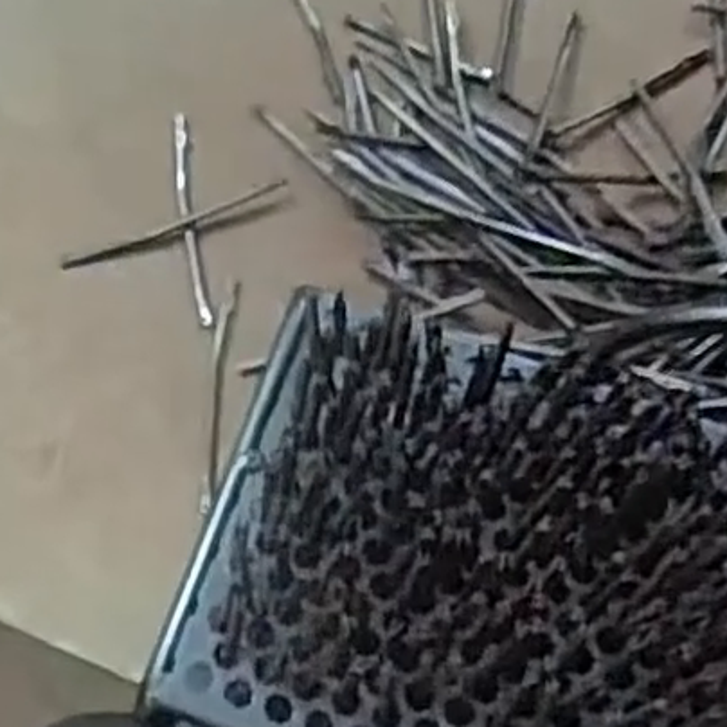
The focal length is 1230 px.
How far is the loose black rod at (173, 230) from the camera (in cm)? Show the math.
Edges: (61, 268), (286, 186)
Real span ~ 9.6 cm
Span in pixels = sqrt((286 - 61)**2 + (268 - 186)**2) = 239 px
Depth = focal length * real span / span in pixels = 1230 * 9.6 / 239 = 49.4 cm
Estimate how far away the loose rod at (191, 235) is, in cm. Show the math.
Edges: (175, 114), (205, 329)
Real span ~ 8.7 cm
Span in pixels = sqrt((205 - 175)**2 + (329 - 114)**2) = 217 px
Depth = focal length * real span / span in pixels = 1230 * 8.7 / 217 = 49.3 cm
